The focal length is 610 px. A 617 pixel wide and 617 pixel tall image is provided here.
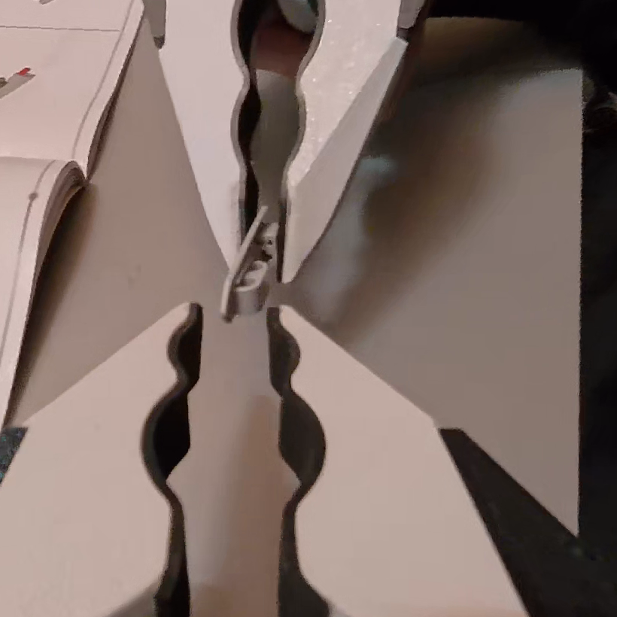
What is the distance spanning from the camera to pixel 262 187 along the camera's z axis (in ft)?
0.82

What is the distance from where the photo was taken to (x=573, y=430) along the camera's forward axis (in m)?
0.19

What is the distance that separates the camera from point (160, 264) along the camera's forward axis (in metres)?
0.22

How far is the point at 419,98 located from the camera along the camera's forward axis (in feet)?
0.93

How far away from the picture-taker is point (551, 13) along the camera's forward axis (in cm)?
28.9
